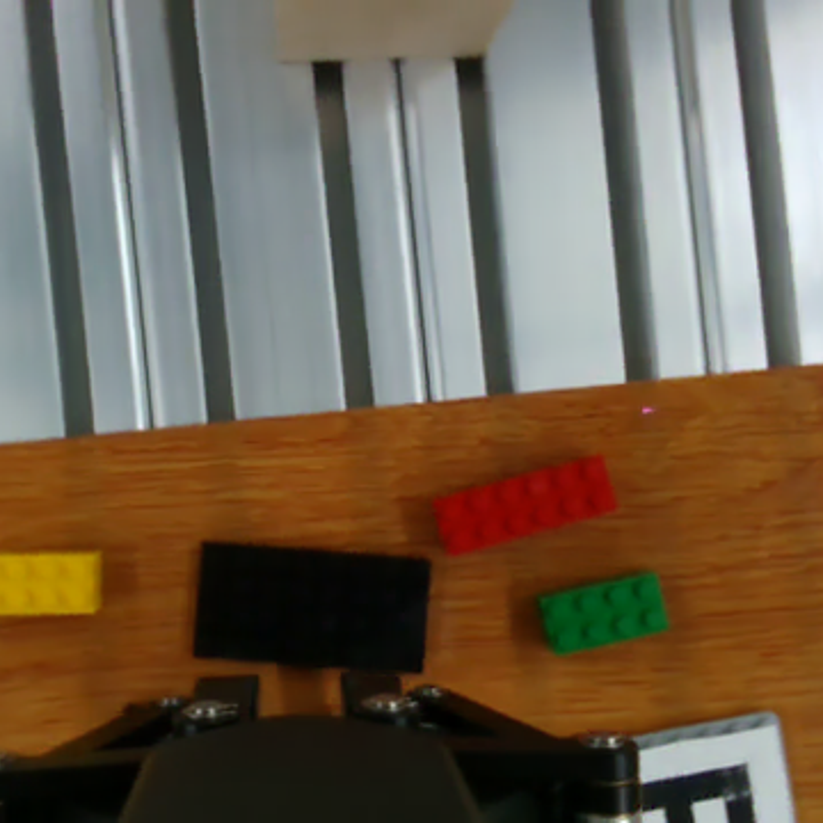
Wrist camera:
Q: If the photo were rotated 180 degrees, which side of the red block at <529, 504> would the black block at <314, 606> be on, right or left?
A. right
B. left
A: A
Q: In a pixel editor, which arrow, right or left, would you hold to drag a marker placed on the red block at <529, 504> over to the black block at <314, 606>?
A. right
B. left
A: B
